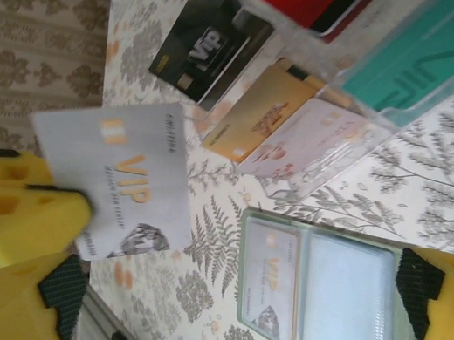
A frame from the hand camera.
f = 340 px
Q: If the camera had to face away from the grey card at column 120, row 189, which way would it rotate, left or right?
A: right
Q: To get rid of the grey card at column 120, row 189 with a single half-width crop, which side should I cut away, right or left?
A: left
